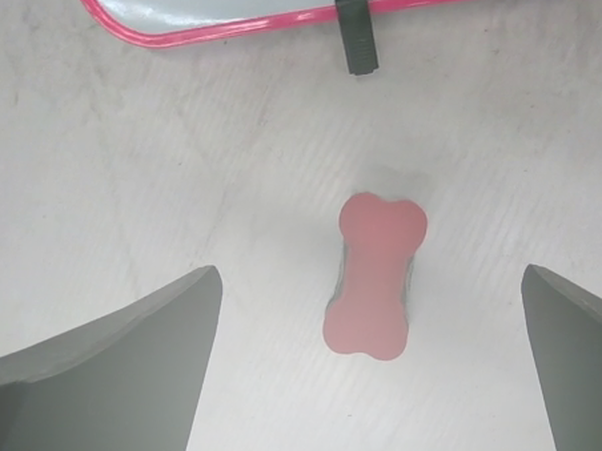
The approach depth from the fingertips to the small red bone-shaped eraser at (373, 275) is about 4.4 cm.
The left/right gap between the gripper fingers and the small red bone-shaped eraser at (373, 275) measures 0.1 cm right.
